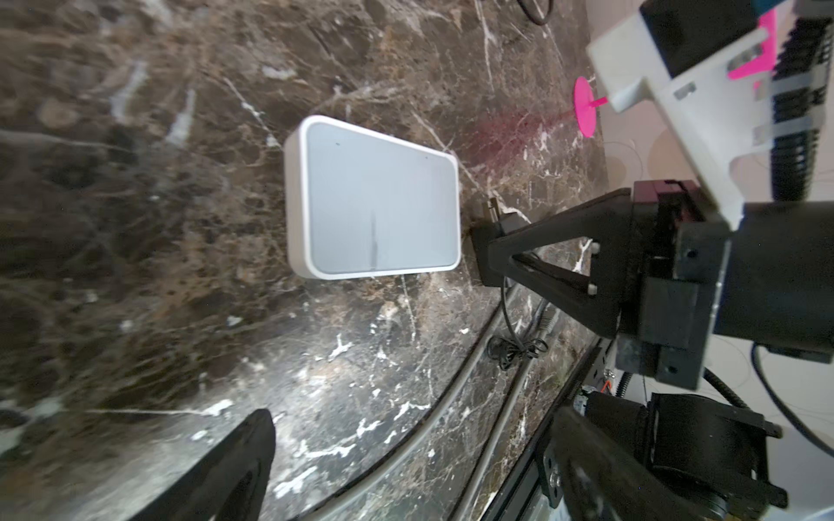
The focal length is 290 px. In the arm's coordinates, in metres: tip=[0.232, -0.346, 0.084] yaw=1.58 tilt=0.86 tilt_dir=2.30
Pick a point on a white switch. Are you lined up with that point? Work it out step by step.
White switch: pixel (379, 203)
Going straight down, the gripper lands at: (314, 374)
Offset right in the picture ≈ 0.023 m
Offset up in the picture ≈ 0.082 m
Picture right, in the arm's axes = (cos(yaw), sin(yaw)) = (cos(1.58), sin(1.58)) = (-0.009, 1.000)
Picture up, in the arm's axes = (-sin(yaw), cos(yaw)) = (-1.000, -0.009)
Move = offset right × picture right + offset up × picture up = 0.023 × (-0.009, 1.000) + 0.082 × (-1.000, -0.009) = (-0.082, 0.022) m
New position = tip + move = (0.232, -0.346) + (-0.082, 0.022) = (0.150, -0.324) m
Length of the move = √((-0.082)² + 0.022²) = 0.085 m
Lined up (within 0.02 m)? 0.085 ≥ 0.02, so no
